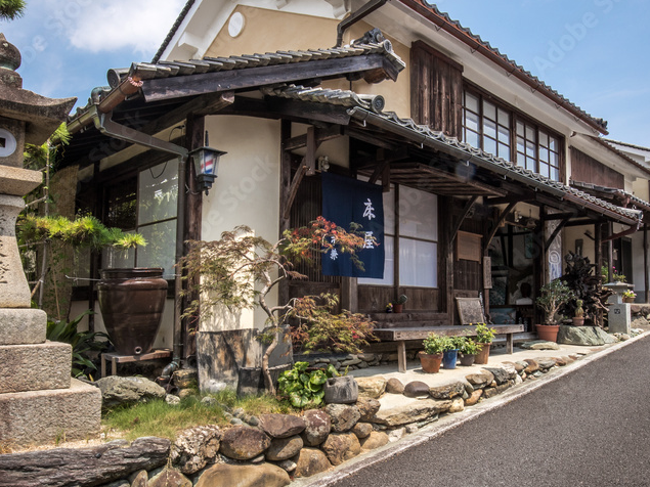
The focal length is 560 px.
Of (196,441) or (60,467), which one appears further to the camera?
(196,441)

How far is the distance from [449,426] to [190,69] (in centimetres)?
476

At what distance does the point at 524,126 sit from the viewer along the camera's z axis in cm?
1329

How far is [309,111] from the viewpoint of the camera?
6490 millimetres

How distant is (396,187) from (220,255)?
414 cm

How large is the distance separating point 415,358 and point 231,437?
502 cm

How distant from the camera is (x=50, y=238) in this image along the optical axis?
632 cm

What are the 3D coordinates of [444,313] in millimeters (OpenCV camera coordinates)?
(2114, 1225, 10068)

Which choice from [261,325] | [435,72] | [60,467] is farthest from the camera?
[435,72]

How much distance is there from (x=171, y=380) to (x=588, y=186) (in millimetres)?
11833

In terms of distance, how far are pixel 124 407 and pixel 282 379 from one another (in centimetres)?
153

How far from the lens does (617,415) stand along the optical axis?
6.56 metres

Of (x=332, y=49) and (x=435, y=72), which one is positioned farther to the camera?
(x=435, y=72)

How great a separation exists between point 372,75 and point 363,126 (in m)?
1.27

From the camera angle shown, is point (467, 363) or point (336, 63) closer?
point (336, 63)

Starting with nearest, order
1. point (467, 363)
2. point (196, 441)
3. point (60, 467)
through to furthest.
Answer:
point (60, 467) → point (196, 441) → point (467, 363)

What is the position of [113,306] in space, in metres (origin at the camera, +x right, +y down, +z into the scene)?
(-2.43, 0.71, 6.43)

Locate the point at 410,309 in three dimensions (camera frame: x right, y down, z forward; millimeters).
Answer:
(1432, 1089, 9488)

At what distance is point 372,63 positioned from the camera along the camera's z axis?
7.12 metres

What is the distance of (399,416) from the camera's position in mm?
6151

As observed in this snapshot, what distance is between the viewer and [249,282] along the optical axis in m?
6.21

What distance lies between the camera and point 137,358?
6470 millimetres

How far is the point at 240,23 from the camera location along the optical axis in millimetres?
10430
